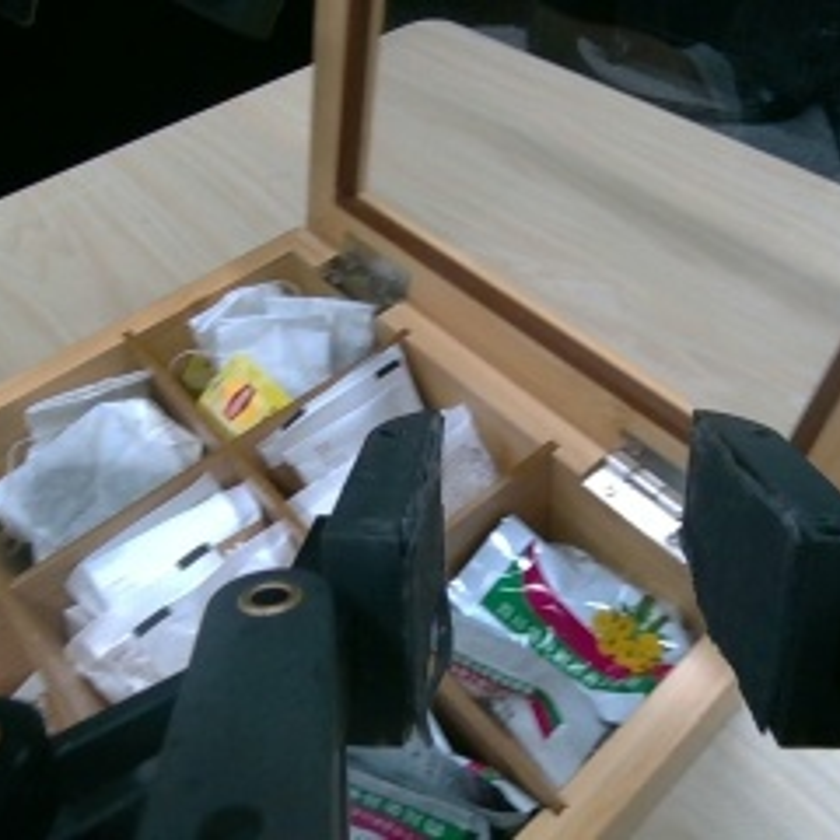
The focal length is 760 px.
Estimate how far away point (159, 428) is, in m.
0.25
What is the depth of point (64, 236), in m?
0.43
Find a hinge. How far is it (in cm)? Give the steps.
Pixel: (638, 481)
Edges: (631, 523), (673, 467)
Apparent span = sqrt((673 - 631)**2 + (523 - 467)**2) = 70 px
Physical span ~ 2.0 cm
Distance from the camera = focal length * physical span / apparent span = 760 * 2.0 / 70 = 21.7 cm
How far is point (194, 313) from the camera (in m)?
0.28
